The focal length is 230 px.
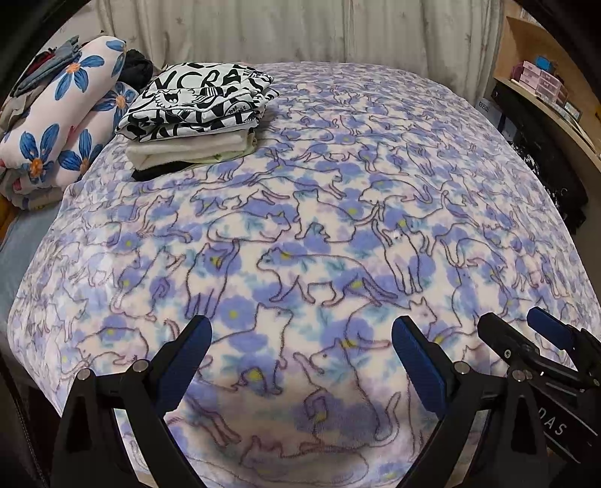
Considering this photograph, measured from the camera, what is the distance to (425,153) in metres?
0.436

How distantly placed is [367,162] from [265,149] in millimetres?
202

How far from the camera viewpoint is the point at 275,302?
0.249 metres

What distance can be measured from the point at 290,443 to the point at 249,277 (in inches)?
7.35

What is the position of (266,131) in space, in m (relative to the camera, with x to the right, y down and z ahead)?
(-0.075, -0.281, 0.471)

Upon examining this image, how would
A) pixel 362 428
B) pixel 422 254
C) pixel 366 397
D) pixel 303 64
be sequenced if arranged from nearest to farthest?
pixel 362 428, pixel 366 397, pixel 422 254, pixel 303 64

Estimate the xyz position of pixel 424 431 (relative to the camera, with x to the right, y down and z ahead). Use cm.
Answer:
(12.1, 17.0, 14.9)

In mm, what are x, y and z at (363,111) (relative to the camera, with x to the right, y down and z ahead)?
(176, -396, 535)

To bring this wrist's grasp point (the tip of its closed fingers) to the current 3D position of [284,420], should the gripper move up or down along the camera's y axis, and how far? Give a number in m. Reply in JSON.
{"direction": "down", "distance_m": 0.111}

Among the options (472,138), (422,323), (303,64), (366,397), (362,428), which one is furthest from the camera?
(303,64)

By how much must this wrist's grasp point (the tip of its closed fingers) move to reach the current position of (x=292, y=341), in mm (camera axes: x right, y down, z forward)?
(-7, 52, 91)

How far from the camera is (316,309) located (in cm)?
24.4

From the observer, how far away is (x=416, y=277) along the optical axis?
0.265 meters

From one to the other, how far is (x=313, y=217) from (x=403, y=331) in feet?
0.791

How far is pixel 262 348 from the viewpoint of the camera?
0.216 m

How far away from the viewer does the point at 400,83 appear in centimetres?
71.1

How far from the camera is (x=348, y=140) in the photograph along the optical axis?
17.62 inches

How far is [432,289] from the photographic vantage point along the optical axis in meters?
0.255

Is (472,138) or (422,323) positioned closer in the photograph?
(422,323)

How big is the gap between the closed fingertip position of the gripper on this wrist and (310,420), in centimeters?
11.6

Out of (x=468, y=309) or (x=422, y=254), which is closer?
(x=468, y=309)

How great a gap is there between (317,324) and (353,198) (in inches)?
8.16

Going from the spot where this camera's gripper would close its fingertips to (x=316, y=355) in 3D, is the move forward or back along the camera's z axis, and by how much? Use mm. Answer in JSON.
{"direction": "forward", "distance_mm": 80}

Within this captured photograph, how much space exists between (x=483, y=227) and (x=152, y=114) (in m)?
0.633

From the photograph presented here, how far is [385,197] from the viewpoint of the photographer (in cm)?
35.2

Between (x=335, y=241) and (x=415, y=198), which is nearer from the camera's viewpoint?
(x=335, y=241)

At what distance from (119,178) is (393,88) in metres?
0.949
